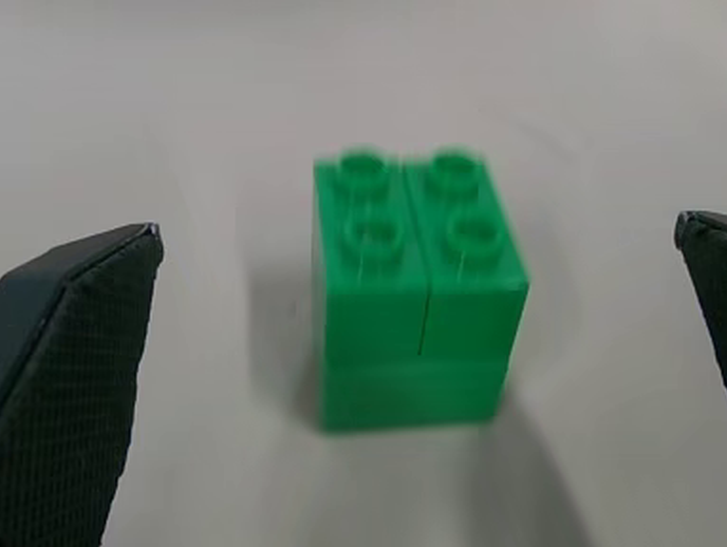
Would point (97, 517) be farther from the viewpoint than point (555, 432)? Answer: no
From where the camera stands, is point (519, 413) or point (93, 413) closer? Answer: That would be point (93, 413).
Estimate the distance from the camera to point (629, 546). Answer: Looks like 12.6 cm.
